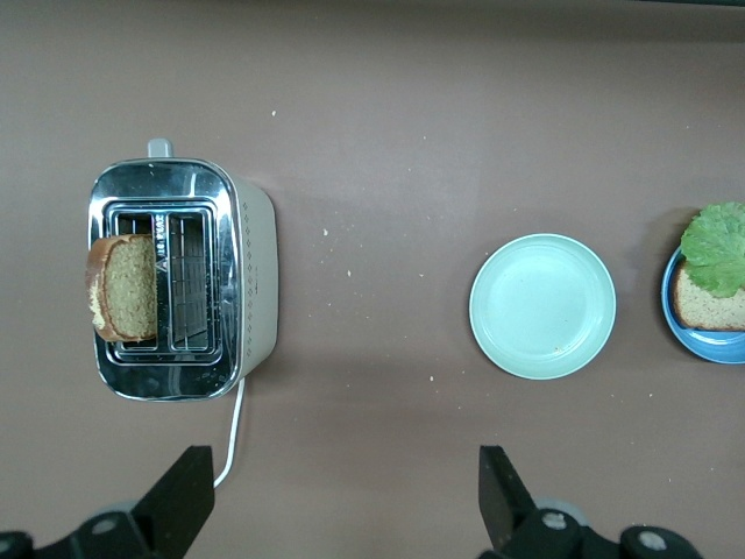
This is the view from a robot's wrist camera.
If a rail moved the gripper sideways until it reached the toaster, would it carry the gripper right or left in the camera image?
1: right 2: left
2
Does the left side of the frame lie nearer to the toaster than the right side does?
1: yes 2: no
1
